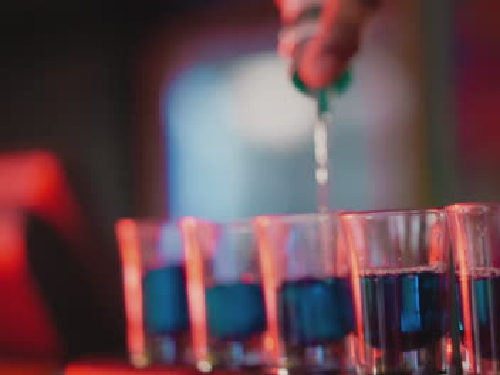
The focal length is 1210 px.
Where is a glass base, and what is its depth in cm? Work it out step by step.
Position in the image: (235, 355)
Endpoints: (196, 362), (263, 351)
Span in the image = √((263 − 196)² + (362 − 351)²) = 68 px
True span ≈ 3.0 cm
Distance from the camera = focal length × true span / span in the image = 1210 × 3.0 / 68 = 53.4 cm
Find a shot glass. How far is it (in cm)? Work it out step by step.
Position in the image: (154, 293)
Endpoints: (145, 220), (162, 364)
Span in the image = √((162 − 145)² + (364 − 220)²) = 145 px
True span ≈ 6.8 cm
Distance from the camera = focal length × true span / span in the image = 1210 × 6.8 / 145 = 56.7 cm
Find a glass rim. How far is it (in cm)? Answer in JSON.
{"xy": [497, 206], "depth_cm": 42.4}
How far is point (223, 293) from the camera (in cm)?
53.8
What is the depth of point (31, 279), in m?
0.626
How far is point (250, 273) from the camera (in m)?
0.541
